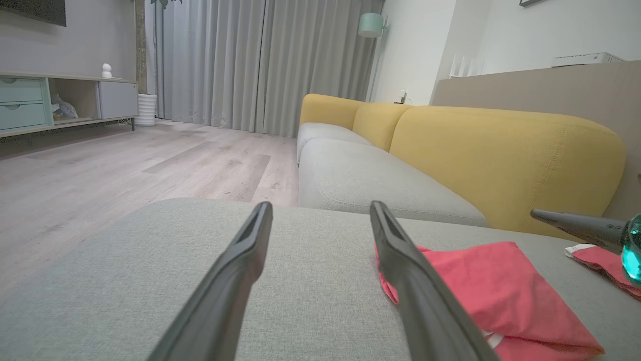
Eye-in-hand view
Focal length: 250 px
Q1. Which object, the surface at (462, 88) or the surface at (217, 59), has more distance to the camera?
A1. the surface at (217, 59)

Q2. Camera-to-surface at (223, 78) range? A rough figure will do. Write numbers in words.
A2. three hundred forty centimetres

Q3. In three-dimensional space, how far apart are the surface at (462, 88) and the surface at (106, 81)? A rough figure will do. Write numbers in words.
A3. two hundred seventy-eight centimetres

Q4. Under 80 centimetres from the camera, the surface at (522, 61)? Reply YES or NO.
A4. NO

Q5. Measure the surface at (223, 78) to the surface at (436, 26), straight line. A rough figure will do. Write numbers in words.
A5. two hundred seventy-seven centimetres

